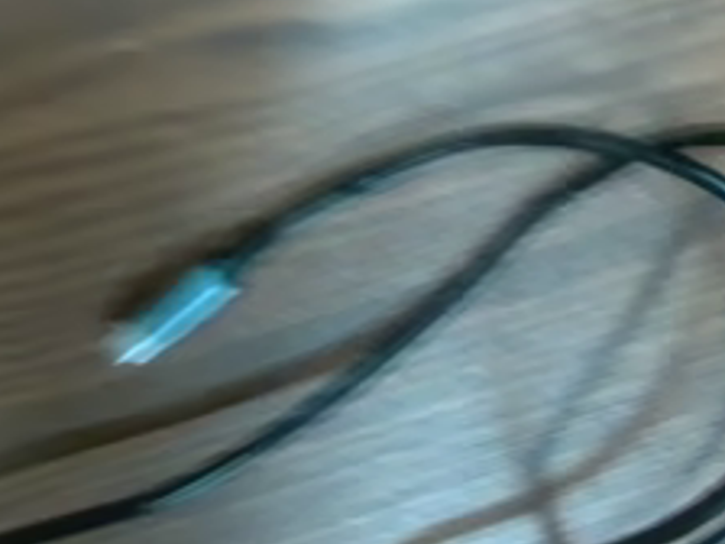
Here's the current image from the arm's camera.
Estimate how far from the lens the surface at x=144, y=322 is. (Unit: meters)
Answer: 0.241 meters.
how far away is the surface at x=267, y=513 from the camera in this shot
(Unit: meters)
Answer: 0.258 meters.
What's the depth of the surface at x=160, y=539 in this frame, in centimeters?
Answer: 25.8 centimeters.
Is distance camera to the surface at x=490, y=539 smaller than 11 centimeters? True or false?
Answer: False.
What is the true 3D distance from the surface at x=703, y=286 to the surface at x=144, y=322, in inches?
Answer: 5.2 inches.
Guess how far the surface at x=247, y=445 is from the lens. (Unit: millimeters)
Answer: 253 millimeters.
